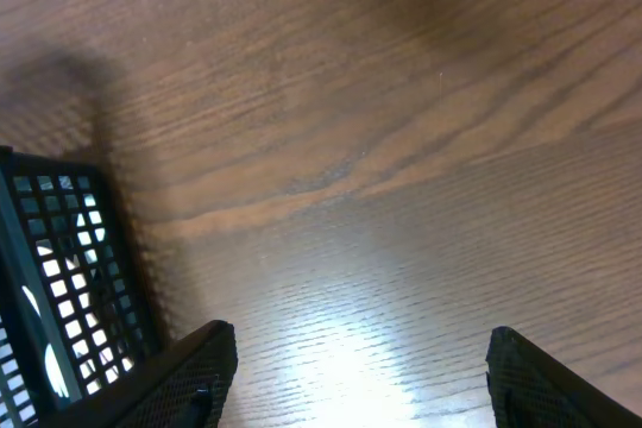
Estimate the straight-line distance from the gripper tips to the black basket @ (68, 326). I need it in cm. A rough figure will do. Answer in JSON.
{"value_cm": 21}
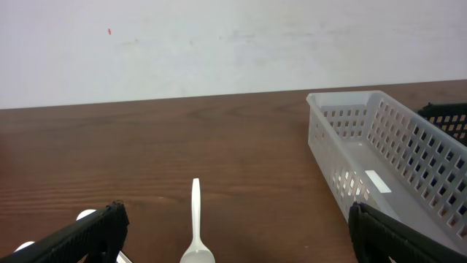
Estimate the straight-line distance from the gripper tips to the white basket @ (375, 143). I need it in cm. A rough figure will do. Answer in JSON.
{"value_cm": 37}
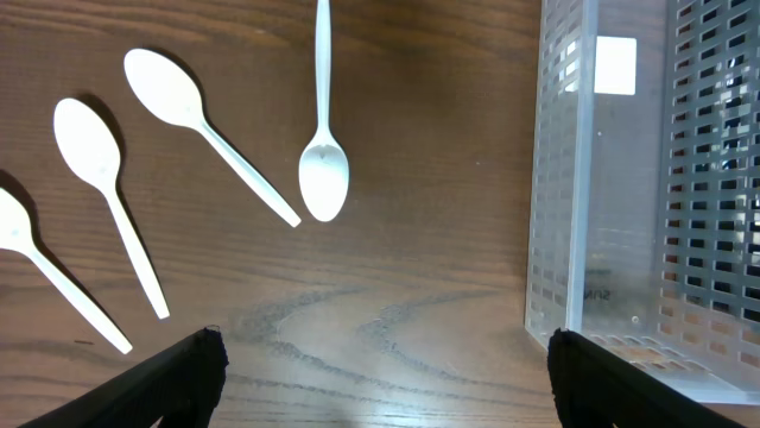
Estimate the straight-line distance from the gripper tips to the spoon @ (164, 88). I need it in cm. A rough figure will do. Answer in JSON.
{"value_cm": 28}
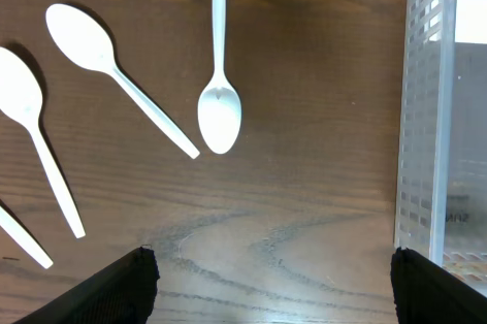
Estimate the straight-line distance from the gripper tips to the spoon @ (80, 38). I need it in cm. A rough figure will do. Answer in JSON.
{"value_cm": 28}
